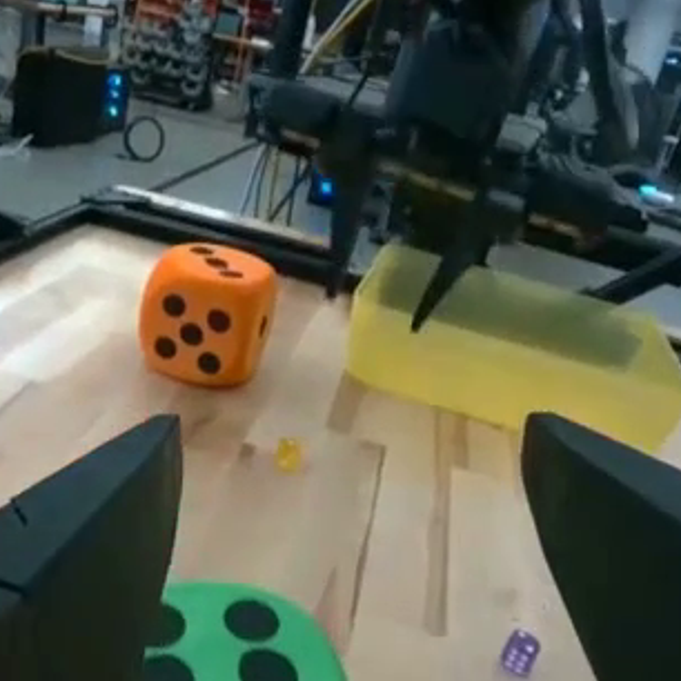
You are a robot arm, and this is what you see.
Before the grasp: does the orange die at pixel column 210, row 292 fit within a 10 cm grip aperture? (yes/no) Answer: yes
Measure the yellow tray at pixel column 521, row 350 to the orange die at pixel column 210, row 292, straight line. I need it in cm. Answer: I'd say 22.7 cm.
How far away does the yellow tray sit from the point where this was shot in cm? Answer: Roughly 51.9 cm.
